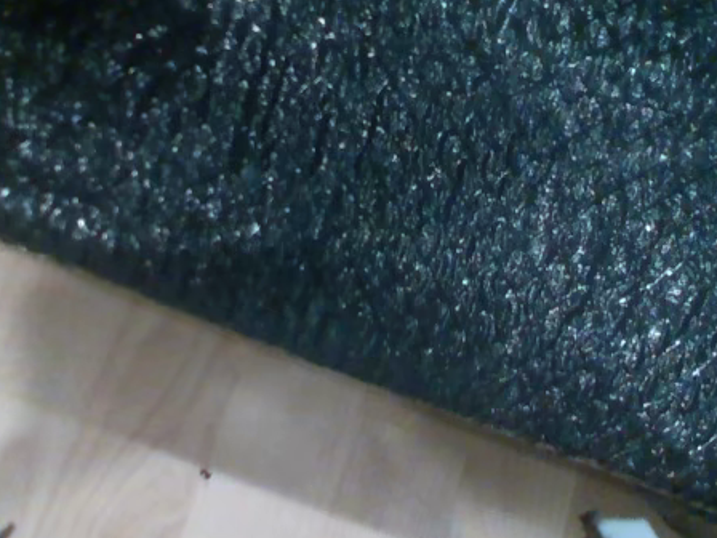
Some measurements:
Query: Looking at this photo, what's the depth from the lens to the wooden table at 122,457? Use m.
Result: It's about 0.298 m away.
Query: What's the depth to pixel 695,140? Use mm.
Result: Close to 282 mm.
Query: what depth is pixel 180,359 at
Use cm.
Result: 31.0 cm from the camera.
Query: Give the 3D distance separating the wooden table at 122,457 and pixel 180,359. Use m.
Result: It's about 0.035 m.
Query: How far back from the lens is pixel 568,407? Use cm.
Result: Roughly 25.3 cm.
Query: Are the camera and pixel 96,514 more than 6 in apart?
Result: yes
